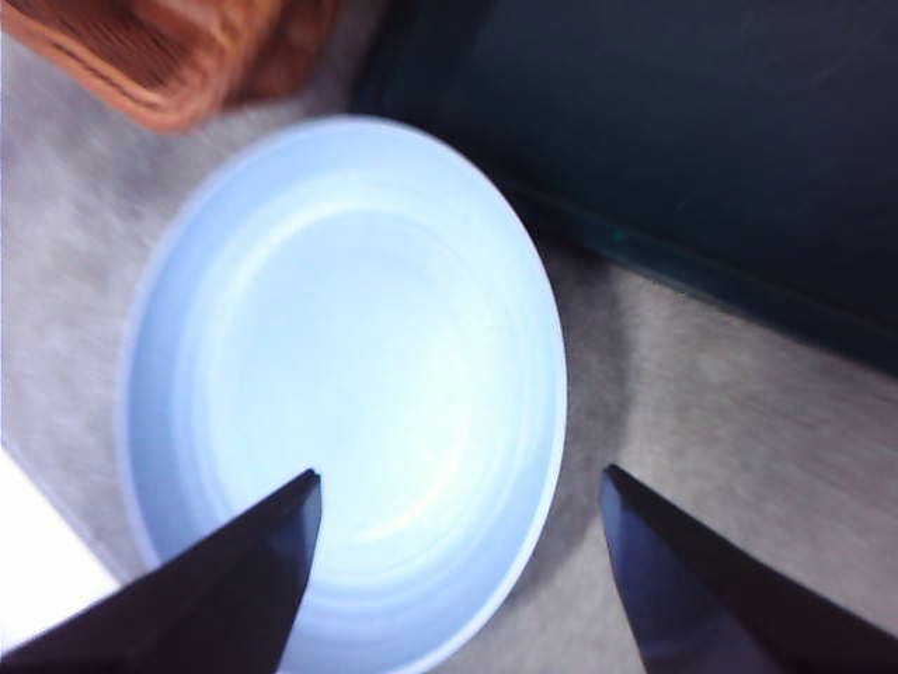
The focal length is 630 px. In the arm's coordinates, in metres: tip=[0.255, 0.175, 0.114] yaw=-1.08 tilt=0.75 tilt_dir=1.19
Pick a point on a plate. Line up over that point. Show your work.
Plate: at (343, 381)
Going straight down, the gripper lands at: (602, 474)
Error right in the image: about -0.101 m
Error up in the image: about 0.032 m
Image right, in the arm's axes = (cos(yaw), sin(yaw)) = (cos(-1.08), sin(-1.08)) = (0.471, -0.882)
Image up, in the arm's axes = (-sin(yaw), cos(yaw)) = (0.882, 0.471)
Move = error right * image right + error up * image up = -0.101 * (0.471, -0.882) + 0.032 * (0.882, 0.471) = (-0.019, 0.104) m
Target = tip + move = (0.255, 0.175) + (-0.019, 0.104) = (0.236, 0.279) m
Length of the move = sqrt((-0.019)^2 + 0.104^2) = 0.106 m
Lined up before the move (within 0.02 m)? 0.106 >= 0.02, so no
